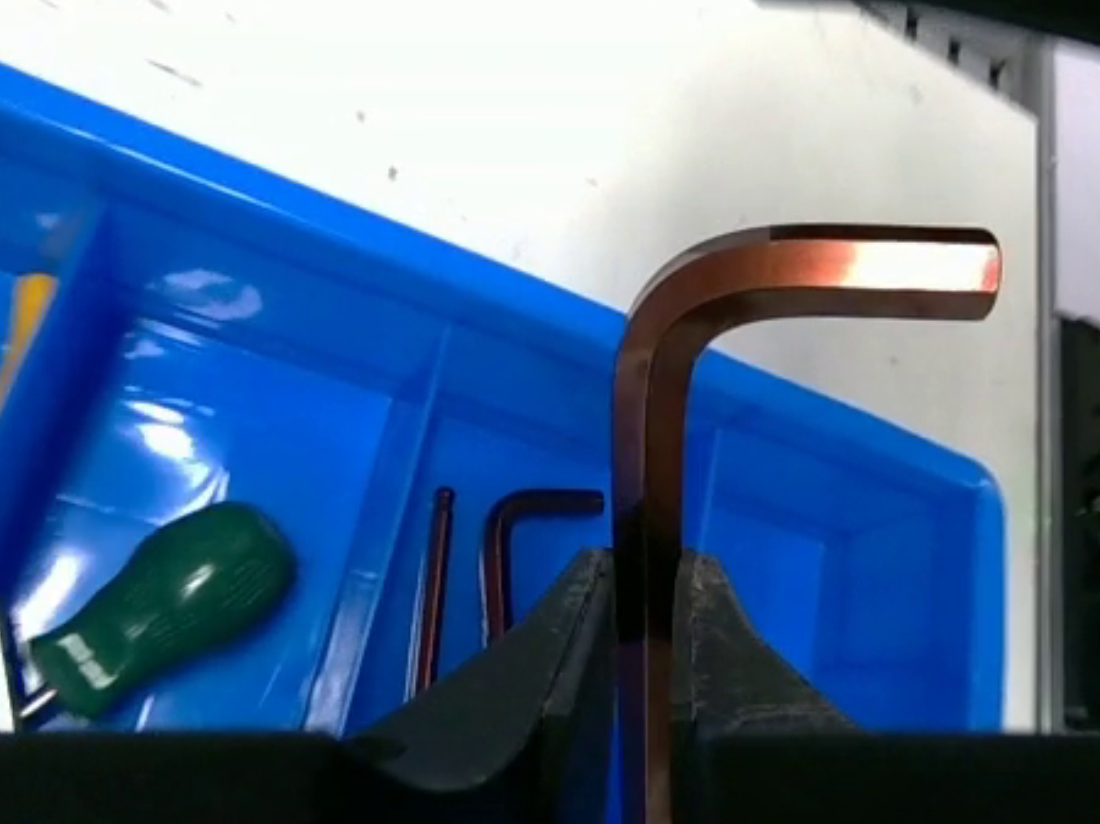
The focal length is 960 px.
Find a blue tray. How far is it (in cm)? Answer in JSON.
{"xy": [253, 341], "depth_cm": 27.0}
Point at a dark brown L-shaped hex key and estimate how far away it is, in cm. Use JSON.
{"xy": [785, 272], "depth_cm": 11.5}
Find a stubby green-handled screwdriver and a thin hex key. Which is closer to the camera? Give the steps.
Stubby green-handled screwdriver: at (209, 573), depth ≈ 22.7 cm
Thin hex key: at (531, 504), depth ≈ 29.9 cm
Compare the depths: 22.7 < 29.9
Answer: stubby green-handled screwdriver
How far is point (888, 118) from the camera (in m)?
0.449
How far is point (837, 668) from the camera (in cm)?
32.9
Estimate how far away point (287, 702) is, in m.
0.255
